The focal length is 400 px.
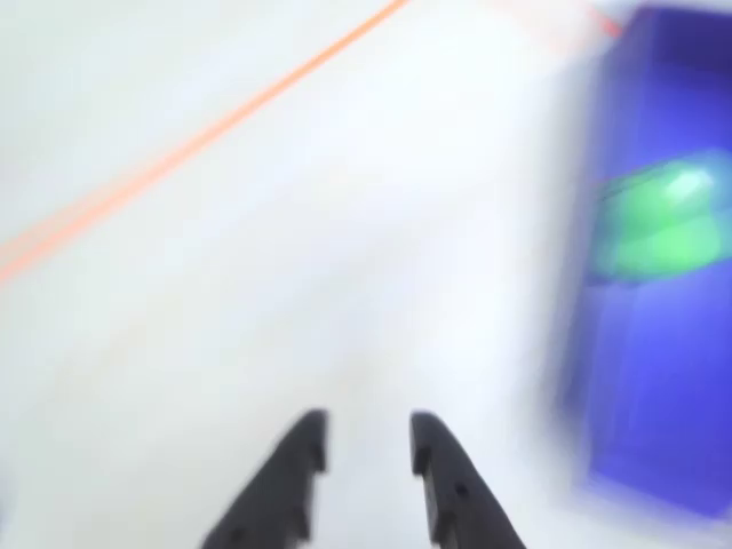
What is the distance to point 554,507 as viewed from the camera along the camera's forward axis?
0.615 ft

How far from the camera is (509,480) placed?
7.63 inches
